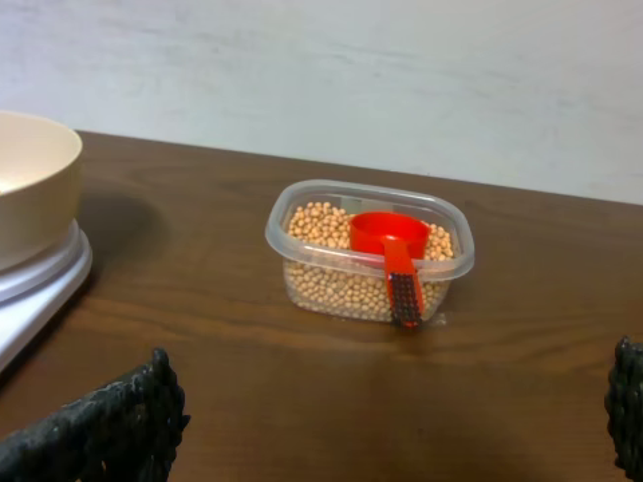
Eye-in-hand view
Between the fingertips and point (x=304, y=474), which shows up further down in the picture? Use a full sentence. In the picture, point (x=304, y=474) appears further down.
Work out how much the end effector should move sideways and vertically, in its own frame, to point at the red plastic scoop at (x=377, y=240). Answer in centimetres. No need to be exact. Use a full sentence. To line the gripper up with the red plastic scoop at (x=377, y=240) in its own frame, it should move 1 cm left and 7 cm down.
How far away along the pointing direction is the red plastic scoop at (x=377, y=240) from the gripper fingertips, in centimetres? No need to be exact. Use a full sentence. Along the tool axis, the red plastic scoop at (x=377, y=240) sits beyond the tool tip by 23 cm.
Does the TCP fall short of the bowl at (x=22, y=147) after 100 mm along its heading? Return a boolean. true
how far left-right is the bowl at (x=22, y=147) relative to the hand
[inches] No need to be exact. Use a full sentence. The lateral shift required before the jaws line up with the bowl at (x=22, y=147) is 11 in left.
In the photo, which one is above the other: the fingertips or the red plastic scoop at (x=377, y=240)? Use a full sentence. In the photo, the red plastic scoop at (x=377, y=240) is above the fingertips.
